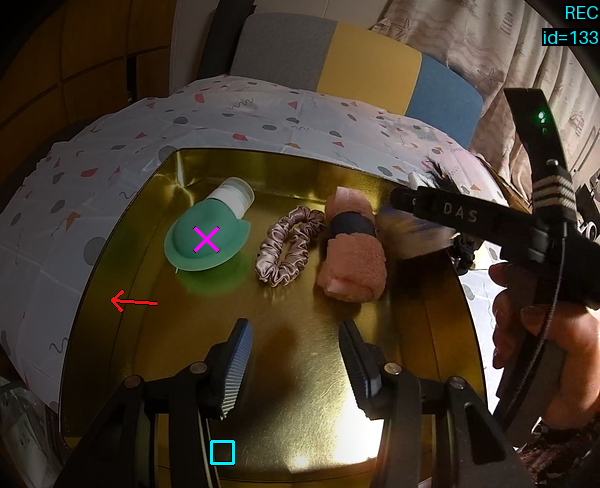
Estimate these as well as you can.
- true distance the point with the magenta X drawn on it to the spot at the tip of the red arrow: 87 mm
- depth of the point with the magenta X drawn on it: 162 mm
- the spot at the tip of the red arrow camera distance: 128 mm
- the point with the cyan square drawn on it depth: 105 mm
